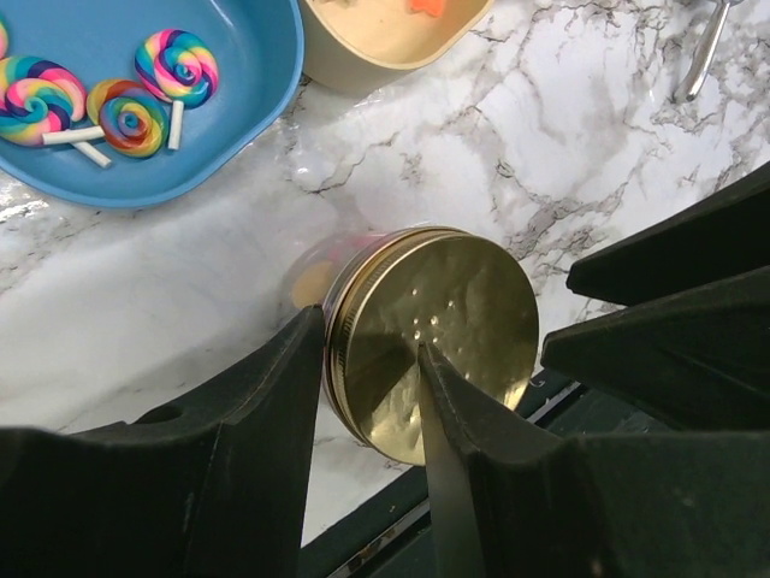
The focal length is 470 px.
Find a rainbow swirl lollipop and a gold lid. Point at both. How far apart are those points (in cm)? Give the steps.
Rainbow swirl lollipop: at (175, 65), depth: about 16.3 cm
Gold lid: at (442, 288), depth: about 15.5 cm
Offset in the image plane: about 12.1 cm
Depth offset = 16.3 - 15.5 = 0.8 cm
Total distance = sqrt(offset in the image plane^2 + depth offset^2) = sqrt(12.1^2 + 0.8^2) = 12.1 cm
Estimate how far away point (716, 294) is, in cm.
12.2
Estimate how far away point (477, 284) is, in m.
0.162
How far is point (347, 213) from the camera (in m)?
0.215
